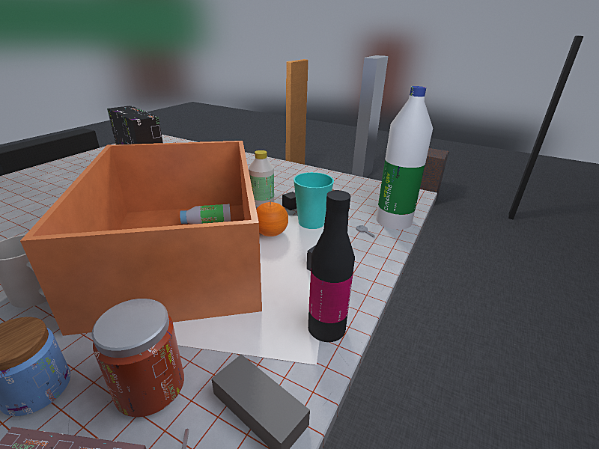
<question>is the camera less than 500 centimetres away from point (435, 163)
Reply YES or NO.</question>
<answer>YES</answer>
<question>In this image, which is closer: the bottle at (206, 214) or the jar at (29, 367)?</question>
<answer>the jar</answer>
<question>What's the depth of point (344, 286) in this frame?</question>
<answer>~47.5 centimetres</answer>
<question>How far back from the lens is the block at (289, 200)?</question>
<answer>~87.9 centimetres</answer>
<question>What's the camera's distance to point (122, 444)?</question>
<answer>~32.3 centimetres</answer>
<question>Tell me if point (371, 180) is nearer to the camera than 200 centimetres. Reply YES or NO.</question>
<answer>YES</answer>
